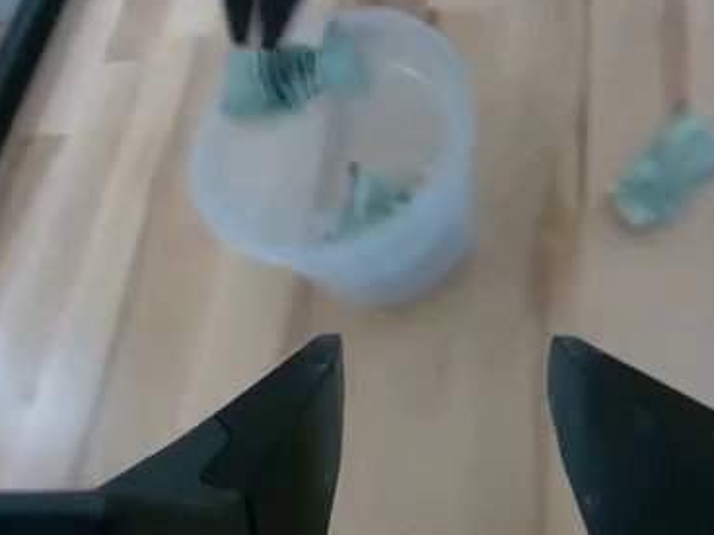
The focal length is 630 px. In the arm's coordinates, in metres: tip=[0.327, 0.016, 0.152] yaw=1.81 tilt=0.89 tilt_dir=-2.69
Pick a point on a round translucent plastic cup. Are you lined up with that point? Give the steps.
Round translucent plastic cup: at (279, 166)
Going straight down, the gripper lands at: (519, 491)
Gap right in the image ≈ -0.092 m
Gap up in the image ≈ 0.139 m
Image right, in the arm's axes = (cos(yaw), sin(yaw)) = (cos(1.81), sin(1.81)) = (-0.237, 0.972)
Image up, in the arm's axes = (-sin(yaw), cos(yaw)) = (-0.972, -0.237)
Move = gap right * image right + gap up * image up = -0.092 * (-0.237, 0.972) + 0.139 * (-0.972, -0.237) = (-0.113, -0.122) m
New position = tip + move = (0.327, 0.016) + (-0.113, -0.122) = (0.214, -0.106) m
Distance to move = sqrt((-0.113)^2 + (-0.122)^2) = 0.166 m
Lined up (within 0.02 m)? 0.166 >= 0.02, so no
